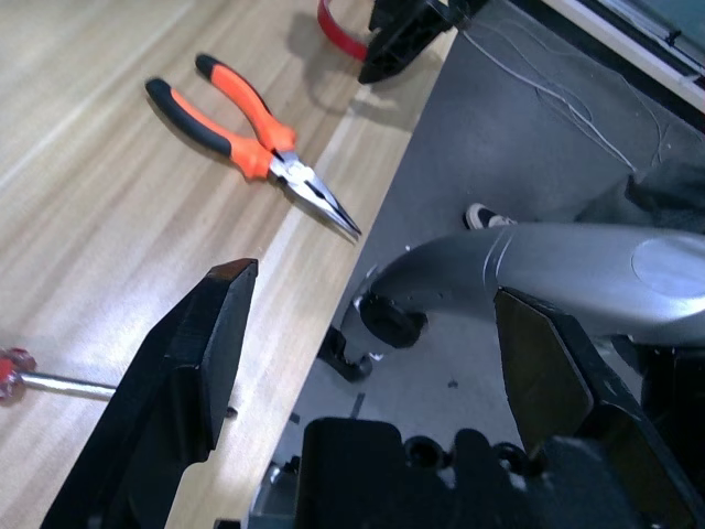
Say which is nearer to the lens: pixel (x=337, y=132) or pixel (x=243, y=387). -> pixel (x=243, y=387)
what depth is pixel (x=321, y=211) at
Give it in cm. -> 29.0 centimeters
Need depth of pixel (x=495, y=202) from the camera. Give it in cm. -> 122.2 centimeters
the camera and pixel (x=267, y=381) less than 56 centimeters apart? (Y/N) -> Y
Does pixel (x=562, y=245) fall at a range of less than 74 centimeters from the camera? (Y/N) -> Y
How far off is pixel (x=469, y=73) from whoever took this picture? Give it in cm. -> 140.5 centimeters
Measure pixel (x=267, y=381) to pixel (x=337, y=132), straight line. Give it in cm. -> 18.8 centimeters
